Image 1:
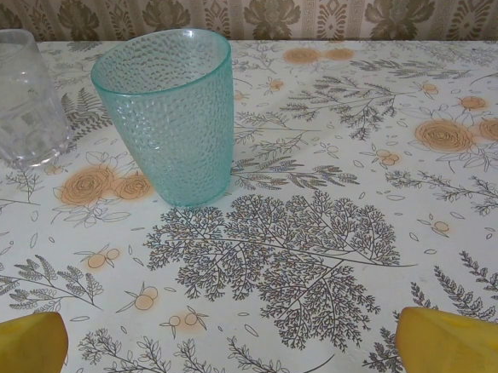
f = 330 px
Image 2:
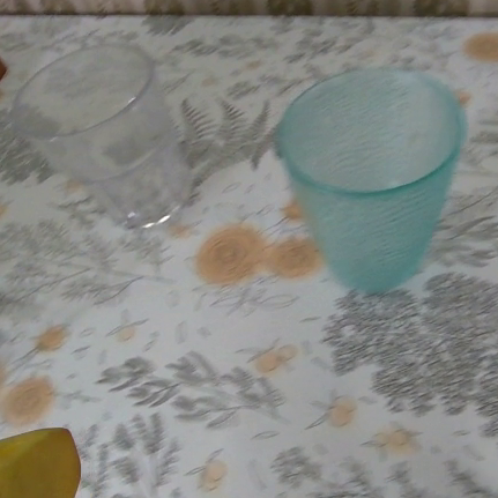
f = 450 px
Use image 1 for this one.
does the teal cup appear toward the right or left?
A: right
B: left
B
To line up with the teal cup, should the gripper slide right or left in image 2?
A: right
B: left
A
